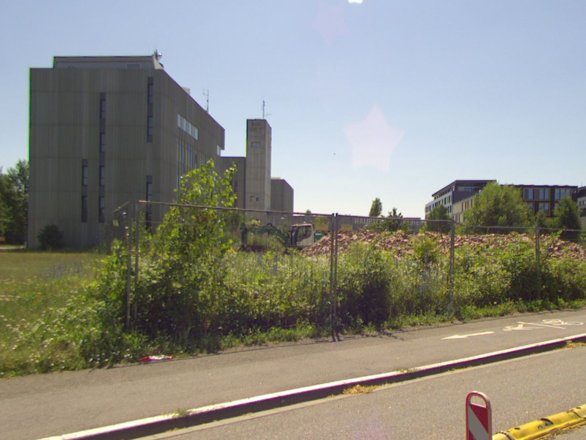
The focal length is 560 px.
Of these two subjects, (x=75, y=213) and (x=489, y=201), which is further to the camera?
(x=75, y=213)

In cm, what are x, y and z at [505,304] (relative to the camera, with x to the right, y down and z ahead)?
(473, 180, 1211)

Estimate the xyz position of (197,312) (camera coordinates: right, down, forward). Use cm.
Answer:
(-139, 131, 822)

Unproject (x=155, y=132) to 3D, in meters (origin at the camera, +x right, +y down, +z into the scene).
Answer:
(-18.04, -10.98, 75.85)

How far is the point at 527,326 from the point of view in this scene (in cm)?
1017

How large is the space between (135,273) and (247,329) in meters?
1.86

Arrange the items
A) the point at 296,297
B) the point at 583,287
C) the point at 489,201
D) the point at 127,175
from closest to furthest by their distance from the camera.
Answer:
the point at 296,297 → the point at 583,287 → the point at 489,201 → the point at 127,175

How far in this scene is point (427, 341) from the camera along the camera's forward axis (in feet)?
27.8

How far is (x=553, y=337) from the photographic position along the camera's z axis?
9.18 metres

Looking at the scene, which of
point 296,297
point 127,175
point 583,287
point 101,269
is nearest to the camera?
point 101,269

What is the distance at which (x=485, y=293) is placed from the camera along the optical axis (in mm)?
12624

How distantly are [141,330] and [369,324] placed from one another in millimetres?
3942

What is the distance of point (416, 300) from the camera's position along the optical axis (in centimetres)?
1103

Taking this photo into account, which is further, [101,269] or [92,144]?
[92,144]

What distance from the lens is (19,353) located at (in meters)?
6.46

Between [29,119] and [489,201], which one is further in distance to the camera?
[29,119]

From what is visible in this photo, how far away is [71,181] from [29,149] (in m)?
7.09

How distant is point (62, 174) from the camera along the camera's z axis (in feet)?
252

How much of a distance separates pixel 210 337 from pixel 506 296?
8178 mm

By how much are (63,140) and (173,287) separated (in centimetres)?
7539

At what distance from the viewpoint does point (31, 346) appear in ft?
21.6

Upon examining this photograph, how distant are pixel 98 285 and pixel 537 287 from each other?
10.4 metres

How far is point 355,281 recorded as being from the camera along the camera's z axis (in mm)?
10108
